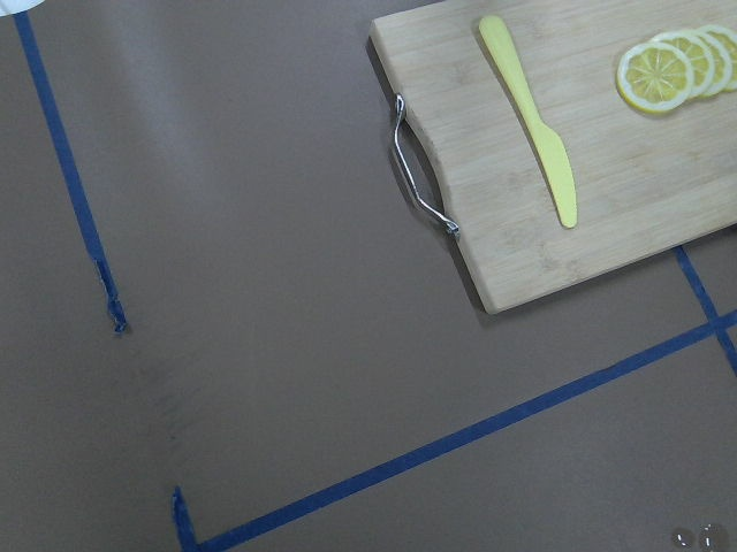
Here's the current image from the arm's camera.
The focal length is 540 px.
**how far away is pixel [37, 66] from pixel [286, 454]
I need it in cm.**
32.5 centimeters

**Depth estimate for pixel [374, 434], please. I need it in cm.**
35.5 centimeters

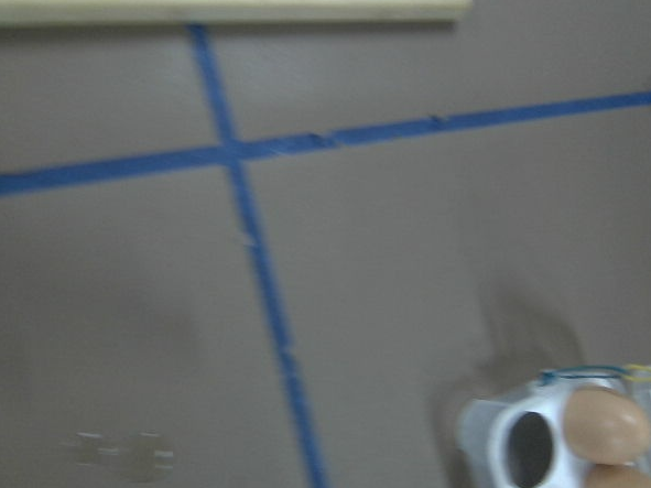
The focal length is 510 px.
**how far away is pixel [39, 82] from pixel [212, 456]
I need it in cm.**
19.1 centimeters

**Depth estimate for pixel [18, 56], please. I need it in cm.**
23.0 centimeters

